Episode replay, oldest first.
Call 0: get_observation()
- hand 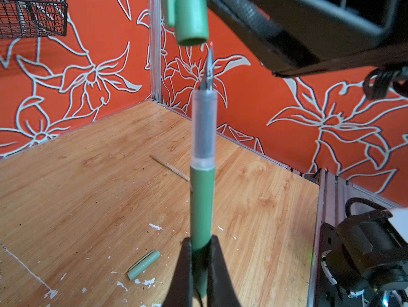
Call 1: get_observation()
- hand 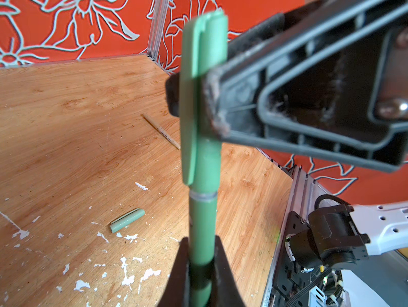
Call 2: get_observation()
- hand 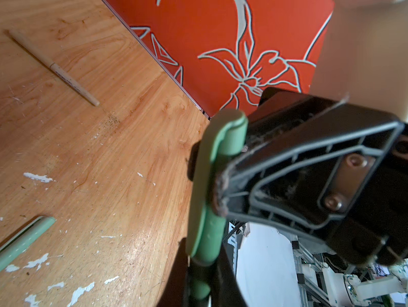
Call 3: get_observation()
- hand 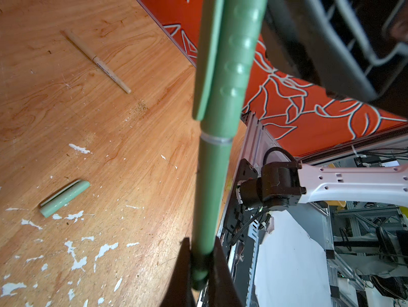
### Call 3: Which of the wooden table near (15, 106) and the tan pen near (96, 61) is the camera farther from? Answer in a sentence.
The tan pen lies farther out.

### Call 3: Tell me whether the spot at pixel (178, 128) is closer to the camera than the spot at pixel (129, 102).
No

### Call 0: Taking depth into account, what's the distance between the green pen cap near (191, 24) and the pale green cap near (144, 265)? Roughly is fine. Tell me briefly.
Estimated: 14 inches.

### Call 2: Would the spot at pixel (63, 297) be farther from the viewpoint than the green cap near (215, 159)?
Yes

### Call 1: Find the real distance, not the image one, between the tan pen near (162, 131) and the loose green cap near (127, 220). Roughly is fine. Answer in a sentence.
I get 9 inches.

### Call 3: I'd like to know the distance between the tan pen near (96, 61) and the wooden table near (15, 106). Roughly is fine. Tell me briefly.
Around 6 inches.

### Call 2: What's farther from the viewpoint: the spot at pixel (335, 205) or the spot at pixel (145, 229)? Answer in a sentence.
My answer is the spot at pixel (145, 229).

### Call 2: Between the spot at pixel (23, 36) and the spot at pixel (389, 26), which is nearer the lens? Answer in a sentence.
I'd say the spot at pixel (389, 26).

